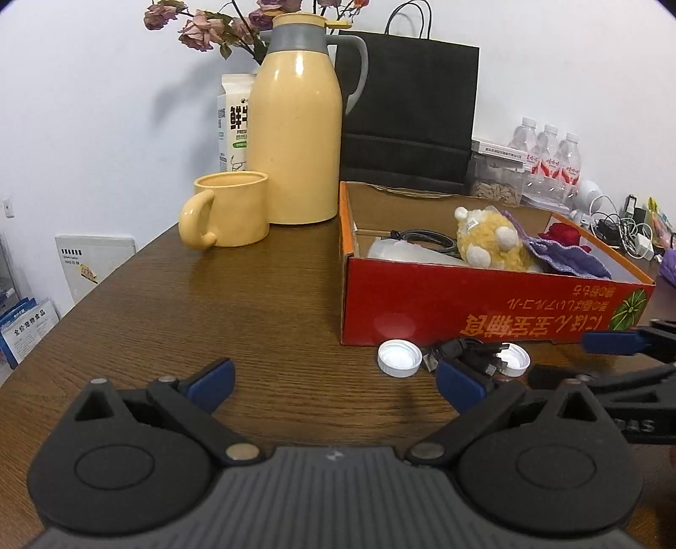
Tell me the distance between the camera and the spot at pixel (344, 226).
(A) 40.2 cm (B) 23.4 cm
Answer:
B
How far is the yellow mug at (228, 209) from the spot at pixel (323, 434)?
(A) 63.2 cm (B) 41.5 cm (C) 27.3 cm
Answer:
C
How far does the camera sit from the red cardboard box at (486, 308)?
(A) 13.1 cm (B) 20.4 cm (C) 8.5 cm (D) 31.6 cm
Answer:
B
Where along the depth axis is the yellow thermos at (296, 127), counting from the camera?
(A) 37.3 cm (B) 68.1 cm (C) 226.8 cm (D) 124.3 cm
Answer:
A
